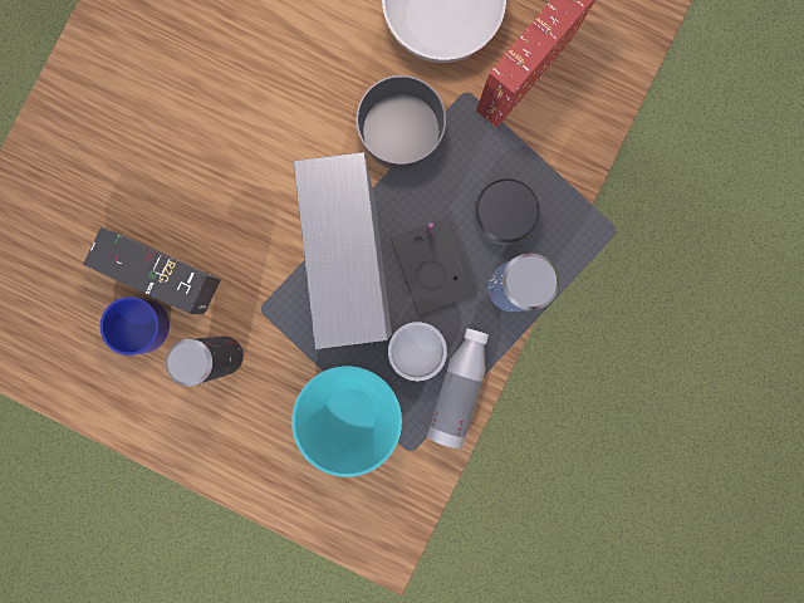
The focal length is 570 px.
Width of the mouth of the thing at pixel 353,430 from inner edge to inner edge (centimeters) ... 13
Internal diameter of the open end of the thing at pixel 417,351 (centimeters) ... 7
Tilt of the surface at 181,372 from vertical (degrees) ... 89
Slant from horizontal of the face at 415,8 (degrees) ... 0
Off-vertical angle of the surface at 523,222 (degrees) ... 90
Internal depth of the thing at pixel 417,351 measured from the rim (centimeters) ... 3
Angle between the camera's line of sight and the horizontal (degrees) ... 88
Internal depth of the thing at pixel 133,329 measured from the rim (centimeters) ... 3
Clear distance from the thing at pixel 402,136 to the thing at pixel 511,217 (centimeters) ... 8
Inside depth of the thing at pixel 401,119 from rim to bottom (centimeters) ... 5
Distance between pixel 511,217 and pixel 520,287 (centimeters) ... 13
